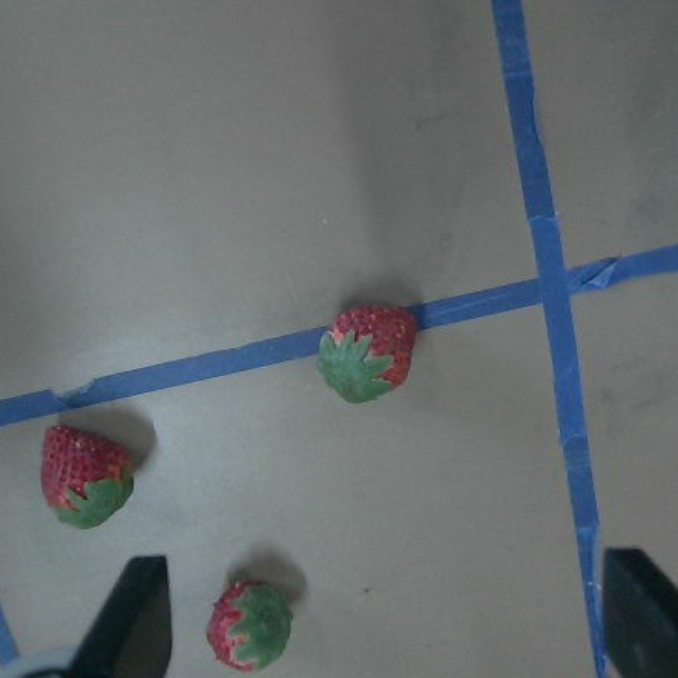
**Question:** Does the ray from the fingers go within 50mm of the strawberry at (88, 482)?
**Answer:** no

